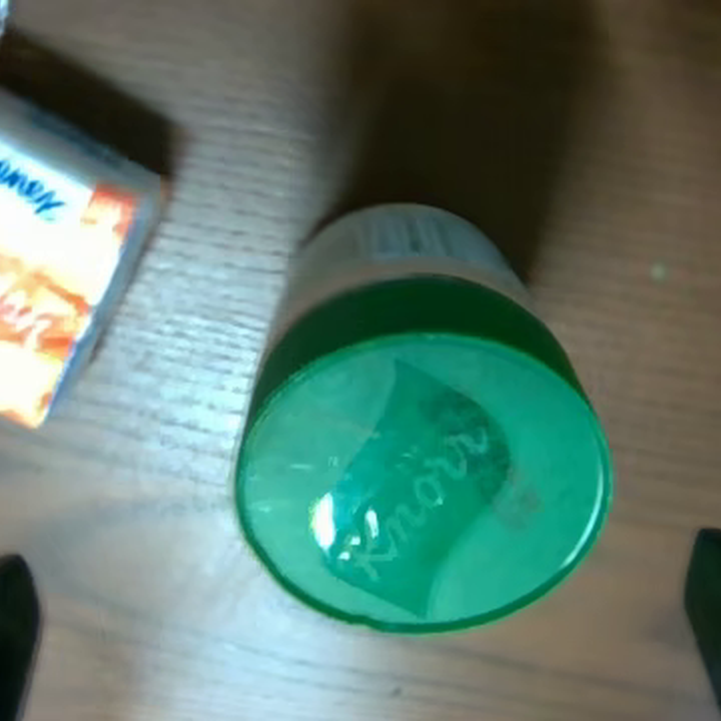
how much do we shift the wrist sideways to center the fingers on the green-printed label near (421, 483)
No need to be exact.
1 cm right
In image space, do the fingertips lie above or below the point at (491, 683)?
above
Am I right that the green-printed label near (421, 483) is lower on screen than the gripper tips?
no
